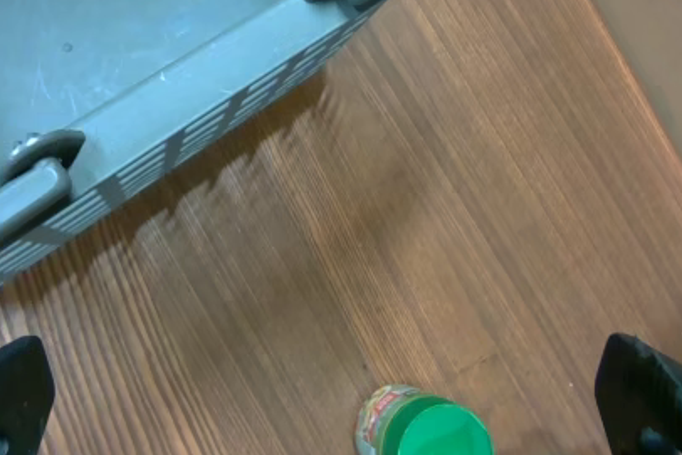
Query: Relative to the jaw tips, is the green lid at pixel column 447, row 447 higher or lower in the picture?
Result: The green lid at pixel column 447, row 447 is lower in the picture.
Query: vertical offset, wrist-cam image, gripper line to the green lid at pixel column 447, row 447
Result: You need 226 millimetres down.
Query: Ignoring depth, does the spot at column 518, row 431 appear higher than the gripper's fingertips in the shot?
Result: No.
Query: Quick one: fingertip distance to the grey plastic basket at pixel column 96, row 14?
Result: That's about 369 millimetres.
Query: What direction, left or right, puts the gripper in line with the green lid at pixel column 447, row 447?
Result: From what I can see, right.
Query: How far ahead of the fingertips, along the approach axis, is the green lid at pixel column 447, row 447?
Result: Still 155 millimetres.
